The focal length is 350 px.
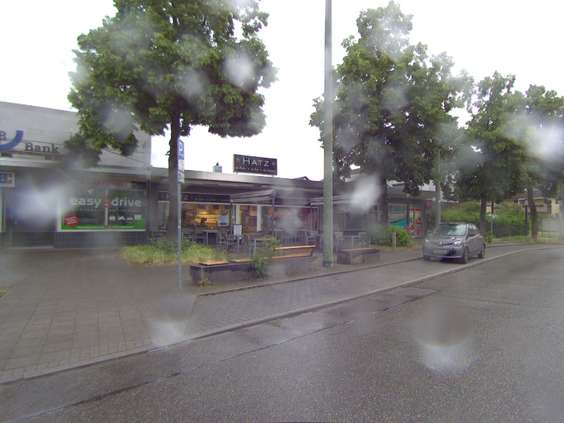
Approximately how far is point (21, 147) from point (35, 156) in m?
1.10

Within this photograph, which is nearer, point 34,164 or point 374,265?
point 374,265

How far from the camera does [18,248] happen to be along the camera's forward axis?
1551 centimetres

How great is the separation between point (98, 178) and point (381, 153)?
49.4 ft

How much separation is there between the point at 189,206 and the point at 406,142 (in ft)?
52.1

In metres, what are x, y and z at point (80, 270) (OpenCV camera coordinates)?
(-5.57, 1.57, 10.06)

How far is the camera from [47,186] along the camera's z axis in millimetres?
18382

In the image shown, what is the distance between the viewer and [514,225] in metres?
34.4

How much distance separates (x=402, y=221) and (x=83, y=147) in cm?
1932

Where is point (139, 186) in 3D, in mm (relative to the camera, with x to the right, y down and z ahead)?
(-7467, -1277, 18919)

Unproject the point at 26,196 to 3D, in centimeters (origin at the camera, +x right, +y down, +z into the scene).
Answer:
(-1250, -70, 1799)

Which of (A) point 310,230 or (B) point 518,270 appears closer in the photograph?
(B) point 518,270

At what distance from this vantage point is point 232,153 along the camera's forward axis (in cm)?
2031

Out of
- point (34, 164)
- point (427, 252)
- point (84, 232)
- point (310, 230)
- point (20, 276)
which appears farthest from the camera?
point (310, 230)

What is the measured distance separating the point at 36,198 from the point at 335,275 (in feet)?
53.4

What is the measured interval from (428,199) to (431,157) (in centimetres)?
960

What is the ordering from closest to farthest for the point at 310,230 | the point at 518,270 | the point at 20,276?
the point at 20,276 → the point at 518,270 → the point at 310,230

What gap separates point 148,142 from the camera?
61.7ft

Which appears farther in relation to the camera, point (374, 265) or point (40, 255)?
point (40, 255)

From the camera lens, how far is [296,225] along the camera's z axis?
23.2 metres

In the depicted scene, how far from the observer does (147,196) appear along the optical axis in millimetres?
18939

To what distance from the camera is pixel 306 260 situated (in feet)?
34.7

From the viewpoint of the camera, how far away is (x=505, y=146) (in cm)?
2137
